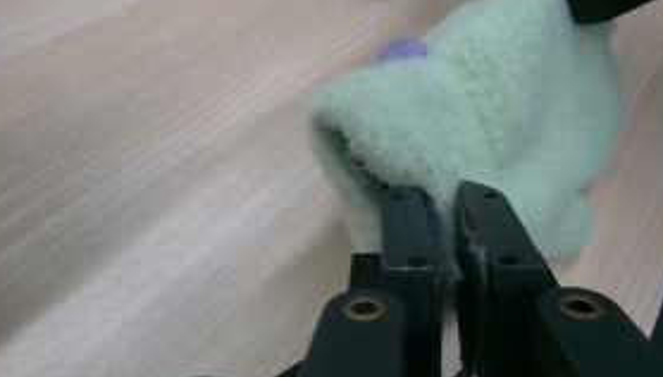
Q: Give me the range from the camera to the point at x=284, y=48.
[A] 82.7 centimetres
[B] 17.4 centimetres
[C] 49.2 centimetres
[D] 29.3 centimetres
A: [B]
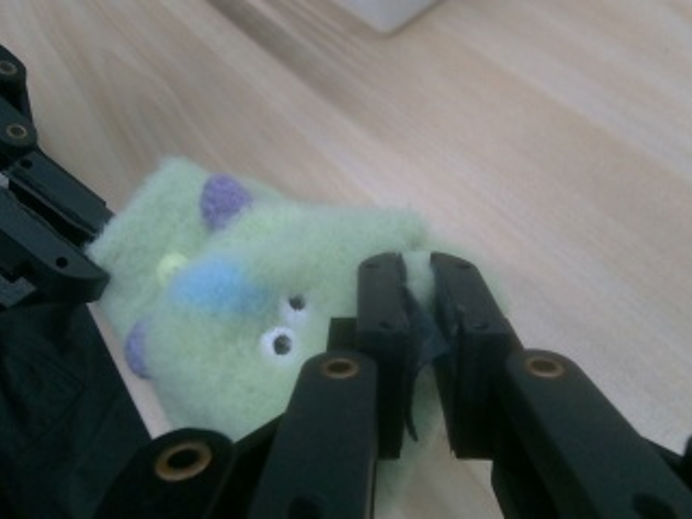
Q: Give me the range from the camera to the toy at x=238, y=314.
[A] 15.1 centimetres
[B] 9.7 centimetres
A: [B]
